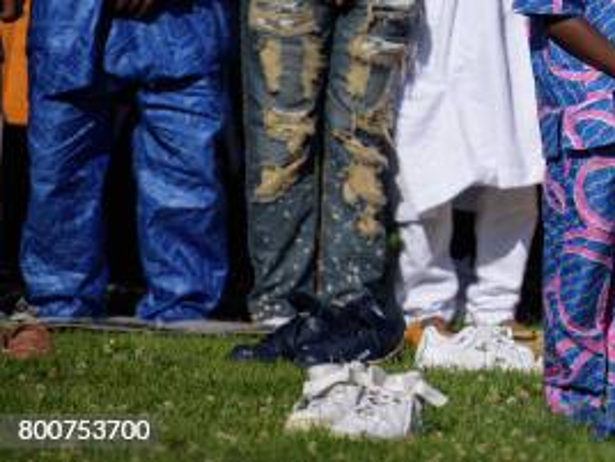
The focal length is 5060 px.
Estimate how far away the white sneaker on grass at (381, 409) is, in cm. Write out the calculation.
Endpoints: (341, 436), (415, 371)
True span ≈ 29.2 cm
Apparent span = √((415 - 341)² + (436 - 371)²) = 98 px
Distance = focal length · true span / apparent span = 5060 · 29.2 / 98 = 1507.7 cm
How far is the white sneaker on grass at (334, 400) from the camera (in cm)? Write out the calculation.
Endpoints: (355, 361), (292, 430)
True span ≈ 27.8 cm
Apparent span = √((355 - 292)² + (430 - 361)²) = 93 px
Distance = focal length · true span / apparent span = 5060 · 27.8 / 93 = 1512.6 cm
